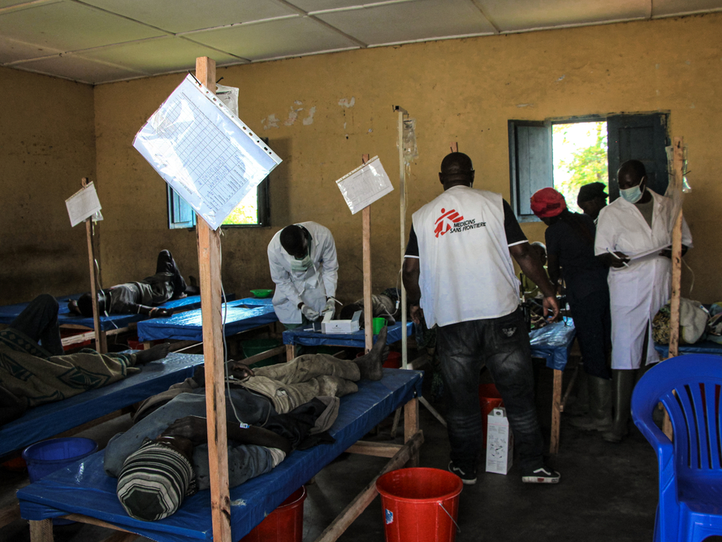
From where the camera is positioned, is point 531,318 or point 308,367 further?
point 531,318

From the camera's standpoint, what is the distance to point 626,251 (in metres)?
3.26

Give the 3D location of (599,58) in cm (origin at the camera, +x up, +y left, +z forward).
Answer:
(167, -188, 469)

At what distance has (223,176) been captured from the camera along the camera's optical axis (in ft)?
4.73

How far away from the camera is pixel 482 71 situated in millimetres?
5009

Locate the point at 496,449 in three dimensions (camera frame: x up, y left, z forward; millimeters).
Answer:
(-908, -688, 3027)

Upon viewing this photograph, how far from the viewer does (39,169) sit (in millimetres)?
5965

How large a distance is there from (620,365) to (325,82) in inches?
144

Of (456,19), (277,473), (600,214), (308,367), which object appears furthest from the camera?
(456,19)

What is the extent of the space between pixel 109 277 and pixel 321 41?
3.58 m

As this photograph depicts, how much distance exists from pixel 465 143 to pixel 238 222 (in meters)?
2.53

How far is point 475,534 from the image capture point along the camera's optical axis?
2.47 metres

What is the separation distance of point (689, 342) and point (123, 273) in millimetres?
5606

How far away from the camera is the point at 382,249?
17.8 ft

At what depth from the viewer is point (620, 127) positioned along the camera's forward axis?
467 cm

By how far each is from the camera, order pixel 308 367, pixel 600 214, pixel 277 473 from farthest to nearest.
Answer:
1. pixel 600 214
2. pixel 308 367
3. pixel 277 473

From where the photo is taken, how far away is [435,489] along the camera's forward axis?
231 centimetres

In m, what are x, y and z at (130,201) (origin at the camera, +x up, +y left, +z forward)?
(0.76, 2.53, 6.48)

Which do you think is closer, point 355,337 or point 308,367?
point 308,367

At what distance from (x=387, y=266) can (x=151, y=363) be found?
254cm

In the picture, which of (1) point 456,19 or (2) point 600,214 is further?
(1) point 456,19

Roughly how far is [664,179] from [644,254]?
1736 mm

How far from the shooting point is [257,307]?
4909 millimetres
